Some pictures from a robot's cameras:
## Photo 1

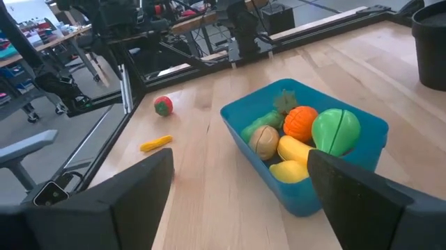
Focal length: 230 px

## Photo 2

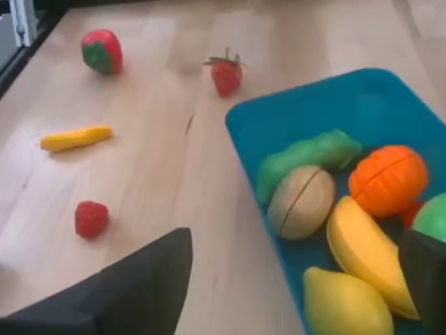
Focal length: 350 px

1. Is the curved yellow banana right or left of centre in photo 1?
left
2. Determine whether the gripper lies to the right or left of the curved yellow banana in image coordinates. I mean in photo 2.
left
